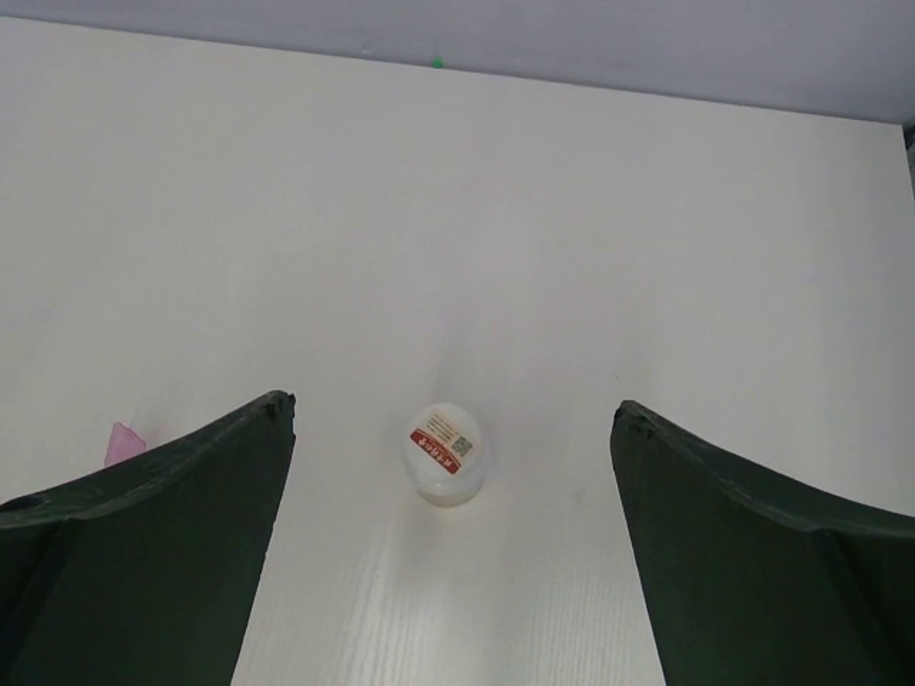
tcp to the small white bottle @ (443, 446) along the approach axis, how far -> The along-axis distance from the fingertips to the small white bottle @ (443, 446) works out to 0.059 m.
